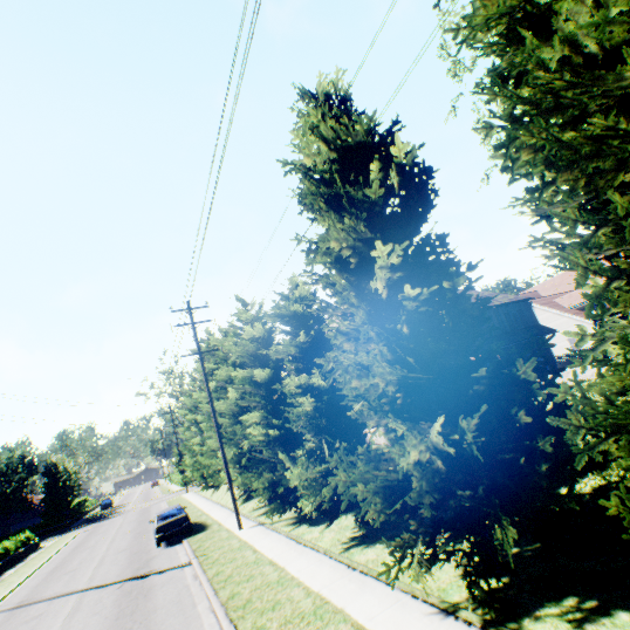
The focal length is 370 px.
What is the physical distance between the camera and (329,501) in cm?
1131

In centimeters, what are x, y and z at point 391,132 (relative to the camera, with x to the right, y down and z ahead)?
(196, -463, 961)

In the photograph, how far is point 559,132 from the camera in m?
4.24

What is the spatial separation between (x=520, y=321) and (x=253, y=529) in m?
27.7

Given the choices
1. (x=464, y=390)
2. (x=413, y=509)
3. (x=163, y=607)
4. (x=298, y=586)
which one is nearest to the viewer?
(x=464, y=390)

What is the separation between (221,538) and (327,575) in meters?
9.65

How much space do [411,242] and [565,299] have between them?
41008 mm

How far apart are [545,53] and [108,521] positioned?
178 feet

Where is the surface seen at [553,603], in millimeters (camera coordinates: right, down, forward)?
(3890, 4704, 6000)

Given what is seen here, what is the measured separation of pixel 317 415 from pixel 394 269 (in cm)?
622

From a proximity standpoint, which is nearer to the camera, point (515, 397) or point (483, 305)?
point (515, 397)

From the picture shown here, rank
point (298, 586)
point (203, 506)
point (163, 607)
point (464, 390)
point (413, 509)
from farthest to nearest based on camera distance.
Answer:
point (203, 506)
point (163, 607)
point (298, 586)
point (413, 509)
point (464, 390)

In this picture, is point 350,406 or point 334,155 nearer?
point 334,155

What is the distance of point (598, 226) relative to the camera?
4.08 meters

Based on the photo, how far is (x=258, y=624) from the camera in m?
8.13

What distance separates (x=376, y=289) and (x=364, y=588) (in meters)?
6.80

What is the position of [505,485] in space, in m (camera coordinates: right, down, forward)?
(3.30, 2.95, 6.42)

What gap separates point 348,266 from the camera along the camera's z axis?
8504mm

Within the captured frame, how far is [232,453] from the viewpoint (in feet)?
69.5

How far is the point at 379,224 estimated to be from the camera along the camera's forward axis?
8738mm

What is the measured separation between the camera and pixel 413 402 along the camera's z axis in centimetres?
801

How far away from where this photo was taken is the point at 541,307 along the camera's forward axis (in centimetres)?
4054

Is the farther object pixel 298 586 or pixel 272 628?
pixel 298 586
